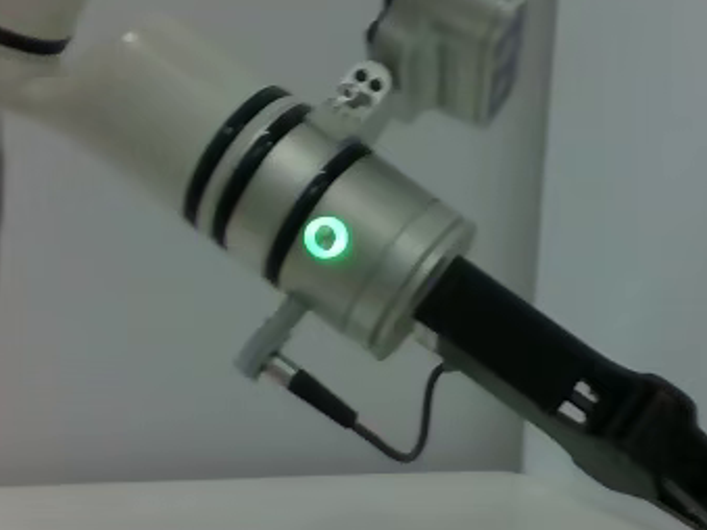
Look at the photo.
Pixel x=209, y=403 is how far from the camera?
(A) 162 cm (B) 83 cm
(B) 83 cm
From where this photo was taken, how far away is pixel x=516, y=485?
(A) 88 cm (B) 32 cm (C) 53 cm
(A) 88 cm
depth from camera for pixel x=601, y=74
(A) 174 cm (B) 354 cm (C) 86 cm (D) 42 cm
(C) 86 cm
